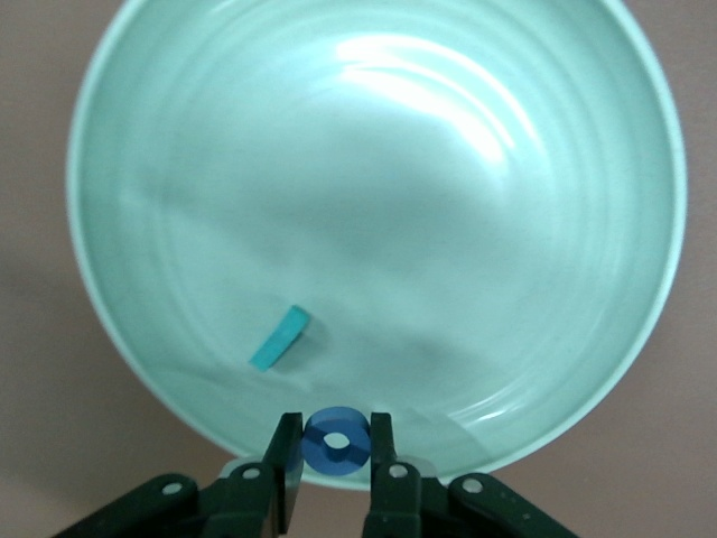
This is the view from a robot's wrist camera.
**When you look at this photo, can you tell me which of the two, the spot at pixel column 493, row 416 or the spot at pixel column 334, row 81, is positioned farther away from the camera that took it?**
the spot at pixel column 493, row 416

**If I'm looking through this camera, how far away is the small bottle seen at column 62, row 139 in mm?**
not in this picture

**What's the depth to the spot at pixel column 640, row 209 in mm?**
approx. 137 mm

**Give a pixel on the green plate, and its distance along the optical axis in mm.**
column 157, row 369, 171 mm

